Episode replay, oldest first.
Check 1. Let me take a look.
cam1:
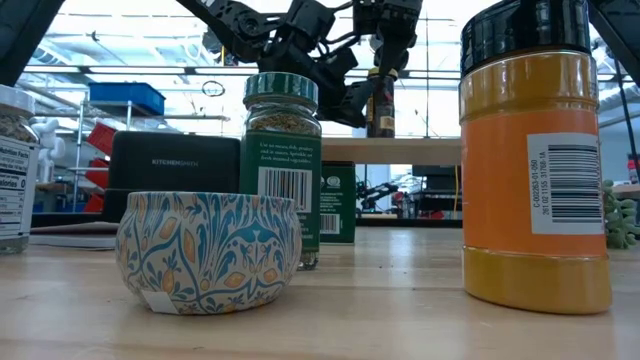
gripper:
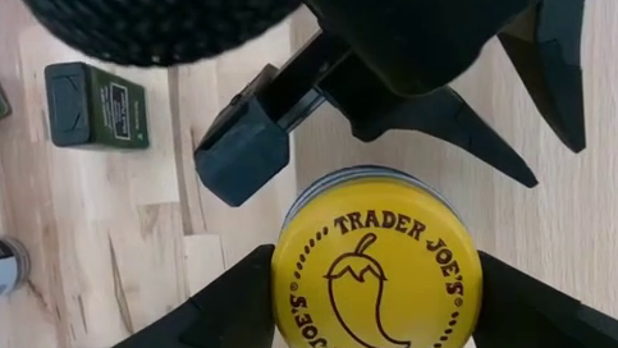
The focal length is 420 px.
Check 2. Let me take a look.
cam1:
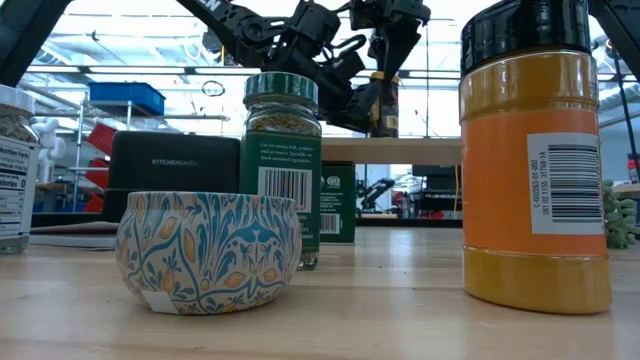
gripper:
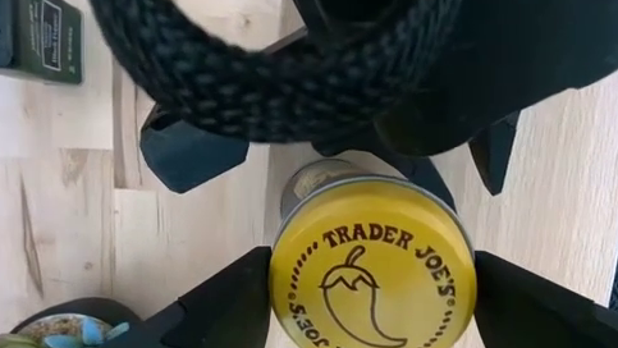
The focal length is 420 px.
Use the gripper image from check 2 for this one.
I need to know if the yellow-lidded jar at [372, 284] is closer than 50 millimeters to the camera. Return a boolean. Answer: False
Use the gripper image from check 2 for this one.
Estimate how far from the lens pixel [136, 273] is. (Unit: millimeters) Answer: ~352 millimeters.
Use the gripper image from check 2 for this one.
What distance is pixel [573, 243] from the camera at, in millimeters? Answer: ~215 millimeters.
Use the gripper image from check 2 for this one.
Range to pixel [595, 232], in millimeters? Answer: ~216 millimeters.
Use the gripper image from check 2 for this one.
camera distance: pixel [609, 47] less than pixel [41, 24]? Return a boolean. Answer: True
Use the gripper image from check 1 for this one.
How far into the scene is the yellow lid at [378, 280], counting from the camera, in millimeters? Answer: ~85 millimeters.
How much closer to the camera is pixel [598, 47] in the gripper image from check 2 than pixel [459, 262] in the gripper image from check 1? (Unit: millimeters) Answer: 22 millimeters.
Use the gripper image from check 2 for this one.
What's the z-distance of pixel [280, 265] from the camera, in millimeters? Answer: ~94 millimeters.
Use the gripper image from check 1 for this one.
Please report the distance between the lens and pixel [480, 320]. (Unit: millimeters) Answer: ~89 millimeters.
